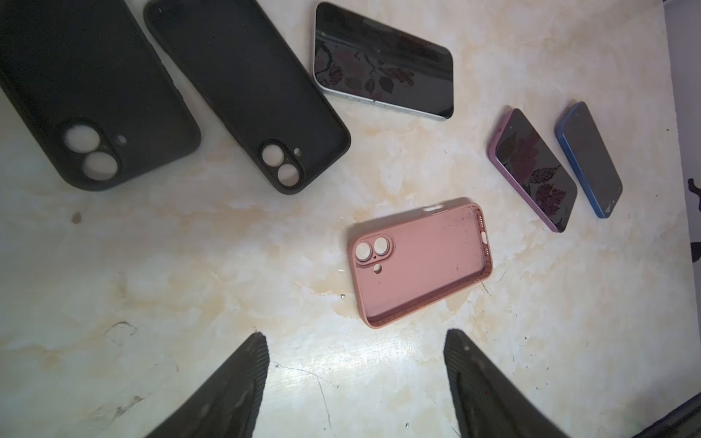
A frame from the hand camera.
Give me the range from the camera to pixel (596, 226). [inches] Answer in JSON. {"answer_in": 13.5}
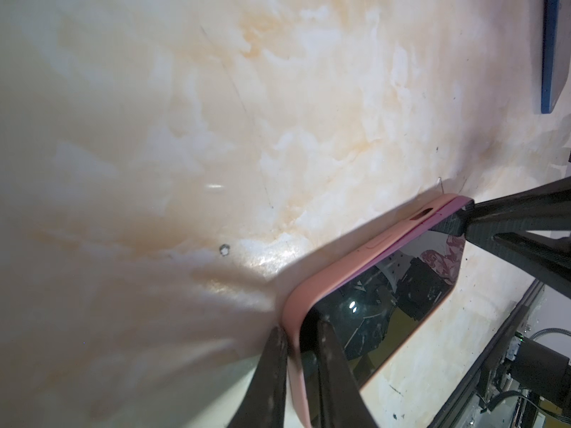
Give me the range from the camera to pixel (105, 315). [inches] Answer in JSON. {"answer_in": 2.6}
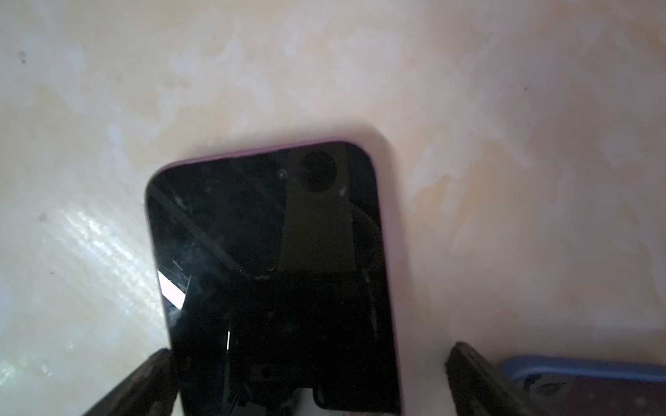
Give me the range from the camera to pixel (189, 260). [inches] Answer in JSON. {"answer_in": 3.4}
